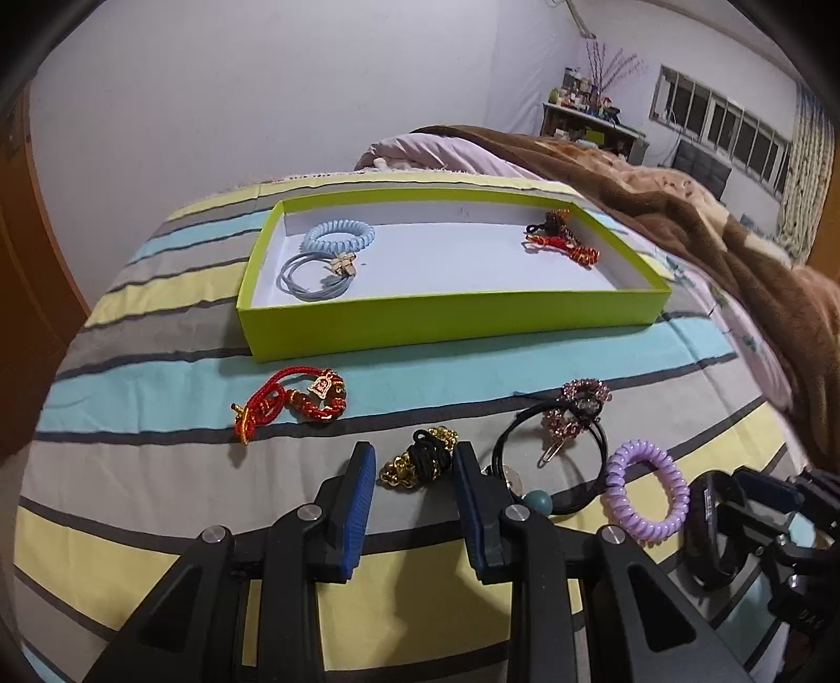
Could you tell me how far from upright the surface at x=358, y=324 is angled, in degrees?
3°

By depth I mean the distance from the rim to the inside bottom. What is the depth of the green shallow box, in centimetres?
3.3 centimetres

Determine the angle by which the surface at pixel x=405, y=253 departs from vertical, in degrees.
89°

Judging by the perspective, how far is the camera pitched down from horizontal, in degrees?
46°

